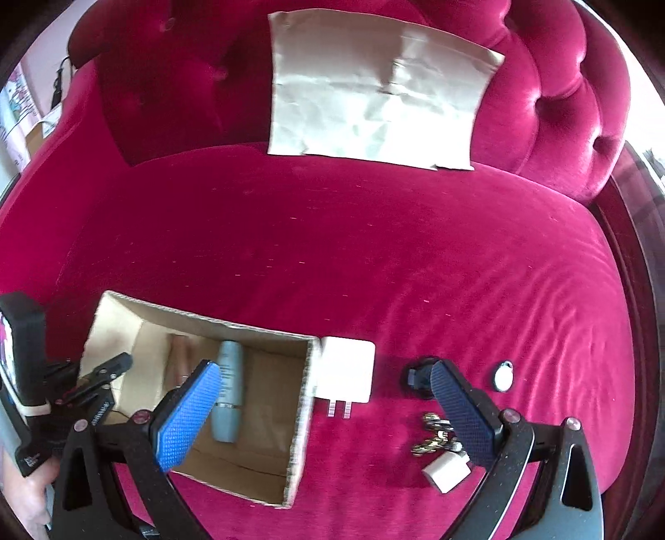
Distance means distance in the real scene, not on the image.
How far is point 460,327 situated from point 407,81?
0.334 m

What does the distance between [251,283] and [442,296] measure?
195mm

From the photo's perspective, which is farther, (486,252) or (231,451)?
(486,252)

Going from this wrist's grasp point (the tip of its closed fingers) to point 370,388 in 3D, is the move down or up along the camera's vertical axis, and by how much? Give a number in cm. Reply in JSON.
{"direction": "down", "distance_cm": 5.3}

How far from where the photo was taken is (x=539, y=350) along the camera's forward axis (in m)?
0.217

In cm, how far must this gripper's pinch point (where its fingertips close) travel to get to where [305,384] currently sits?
3.3

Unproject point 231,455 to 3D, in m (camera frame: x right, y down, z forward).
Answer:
(-0.086, 0.148, 0.177)

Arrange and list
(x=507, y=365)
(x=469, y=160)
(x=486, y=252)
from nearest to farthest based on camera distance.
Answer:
(x=507, y=365) < (x=486, y=252) < (x=469, y=160)

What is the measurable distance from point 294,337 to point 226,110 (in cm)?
39.3

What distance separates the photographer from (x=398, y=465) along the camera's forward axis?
7.13 inches

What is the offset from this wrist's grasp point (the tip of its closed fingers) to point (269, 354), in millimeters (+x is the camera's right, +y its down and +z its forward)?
(-54, 24, 88)

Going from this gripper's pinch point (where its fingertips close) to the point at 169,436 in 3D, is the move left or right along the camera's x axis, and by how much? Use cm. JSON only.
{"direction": "left", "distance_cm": 5.3}

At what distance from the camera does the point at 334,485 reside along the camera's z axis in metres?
0.174

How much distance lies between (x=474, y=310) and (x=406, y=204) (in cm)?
14.9

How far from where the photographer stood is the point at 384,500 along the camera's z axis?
0.166 meters

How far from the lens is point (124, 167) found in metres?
0.399

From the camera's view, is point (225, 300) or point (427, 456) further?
point (225, 300)

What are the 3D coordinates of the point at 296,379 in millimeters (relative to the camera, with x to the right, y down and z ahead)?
(-28, 79, 209)

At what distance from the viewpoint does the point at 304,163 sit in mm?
328

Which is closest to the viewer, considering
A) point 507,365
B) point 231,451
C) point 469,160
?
point 231,451

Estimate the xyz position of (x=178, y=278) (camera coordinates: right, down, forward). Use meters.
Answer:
(-0.171, -0.010, 0.255)

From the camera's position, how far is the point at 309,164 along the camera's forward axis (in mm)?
326

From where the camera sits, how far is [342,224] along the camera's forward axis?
0.281m

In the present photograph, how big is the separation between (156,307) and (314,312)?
142 mm

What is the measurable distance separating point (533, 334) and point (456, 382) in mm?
233

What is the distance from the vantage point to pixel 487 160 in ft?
1.144

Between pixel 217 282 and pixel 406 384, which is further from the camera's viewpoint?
pixel 217 282
